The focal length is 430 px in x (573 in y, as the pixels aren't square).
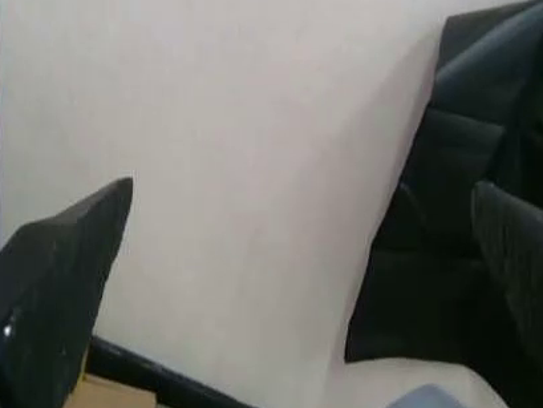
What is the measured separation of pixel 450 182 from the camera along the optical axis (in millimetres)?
403

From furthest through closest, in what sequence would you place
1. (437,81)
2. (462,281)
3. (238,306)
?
(238,306) → (462,281) → (437,81)

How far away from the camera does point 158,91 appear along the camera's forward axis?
1.560 feet

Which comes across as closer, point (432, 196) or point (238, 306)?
point (432, 196)

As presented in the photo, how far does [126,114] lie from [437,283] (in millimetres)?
370

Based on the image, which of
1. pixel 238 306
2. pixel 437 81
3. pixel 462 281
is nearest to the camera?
pixel 437 81

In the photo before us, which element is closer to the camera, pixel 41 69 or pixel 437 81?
pixel 437 81

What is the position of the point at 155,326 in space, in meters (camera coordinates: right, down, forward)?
(-0.156, 0.124, 0.585)

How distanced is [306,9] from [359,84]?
77 mm

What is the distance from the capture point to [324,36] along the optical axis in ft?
1.402

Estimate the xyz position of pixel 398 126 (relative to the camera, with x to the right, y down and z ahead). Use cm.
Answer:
(13.1, -6.0, 44.4)

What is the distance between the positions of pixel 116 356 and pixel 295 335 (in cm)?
25.9

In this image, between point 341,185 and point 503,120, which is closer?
point 503,120

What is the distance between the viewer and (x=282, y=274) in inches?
20.69

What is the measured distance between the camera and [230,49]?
0.448 metres

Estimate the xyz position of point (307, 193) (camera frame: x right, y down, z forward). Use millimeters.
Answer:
(41, -9, 485)

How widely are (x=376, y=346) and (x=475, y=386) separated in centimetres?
15.5

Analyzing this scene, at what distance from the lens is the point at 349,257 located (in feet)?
1.653

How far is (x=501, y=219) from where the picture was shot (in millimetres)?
108

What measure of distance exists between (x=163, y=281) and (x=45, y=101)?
21.7 centimetres

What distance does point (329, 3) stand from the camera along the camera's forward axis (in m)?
0.417

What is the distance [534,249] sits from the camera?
0.318ft

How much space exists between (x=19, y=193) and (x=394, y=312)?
48.0 cm
